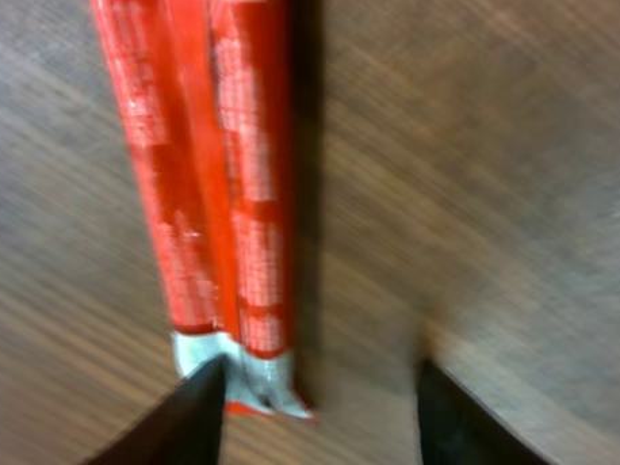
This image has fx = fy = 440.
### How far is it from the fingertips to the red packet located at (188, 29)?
The gap is 2.9 inches.

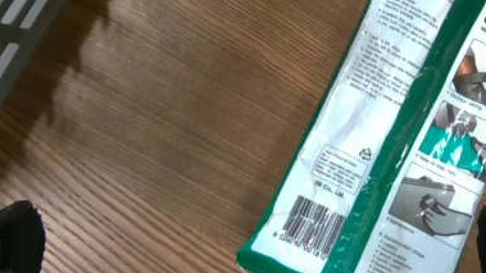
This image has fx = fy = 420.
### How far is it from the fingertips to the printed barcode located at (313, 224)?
The gap is 7.4 inches.

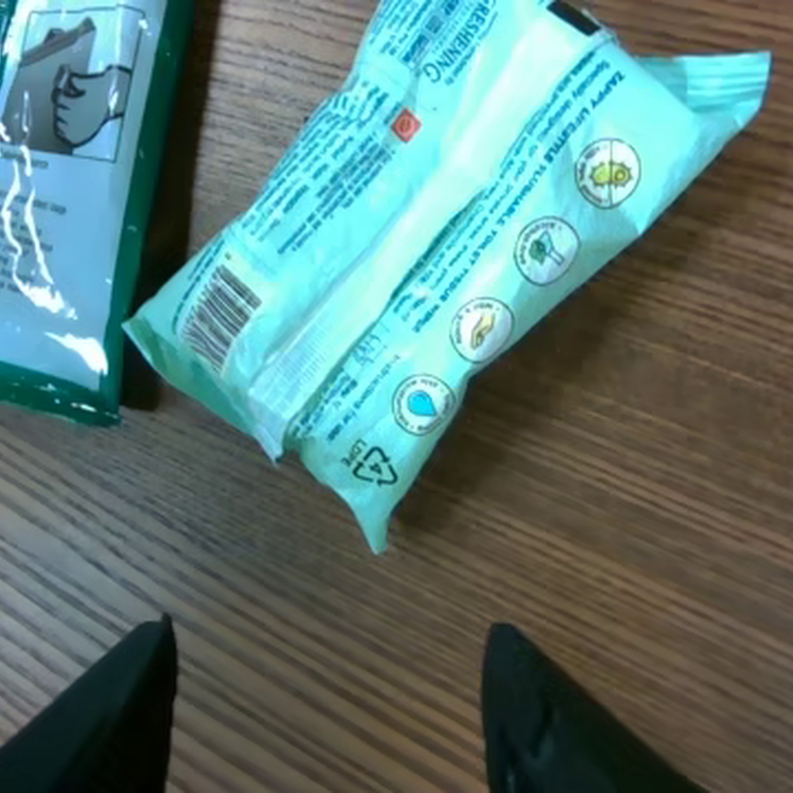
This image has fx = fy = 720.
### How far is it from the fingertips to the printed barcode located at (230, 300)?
The gap is 3.4 inches.

